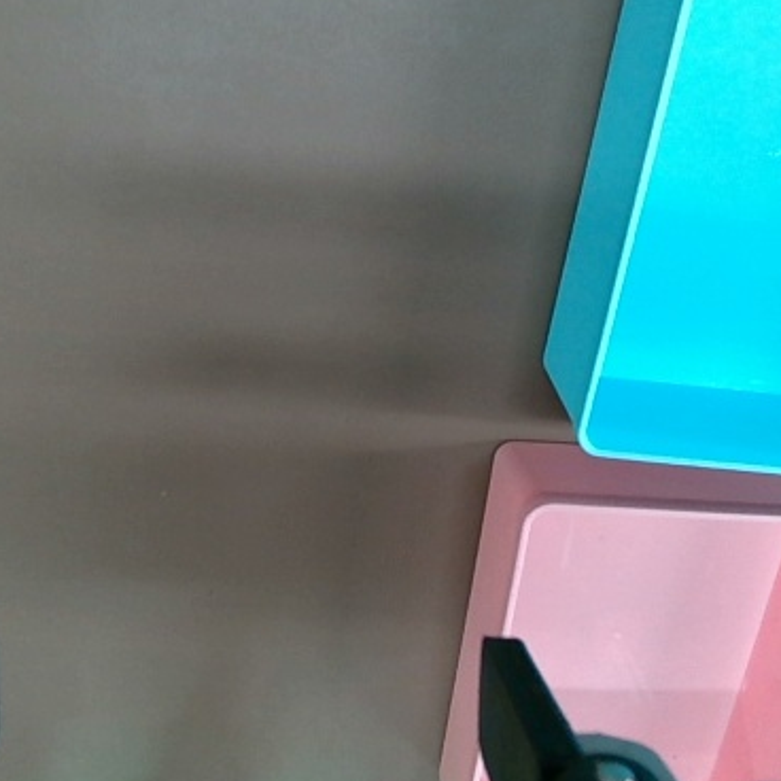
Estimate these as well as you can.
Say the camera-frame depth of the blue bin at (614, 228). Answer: 42.5 centimeters
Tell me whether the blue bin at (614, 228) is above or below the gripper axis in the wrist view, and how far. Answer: up: 9.6 centimeters
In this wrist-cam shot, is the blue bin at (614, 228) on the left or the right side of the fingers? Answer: right
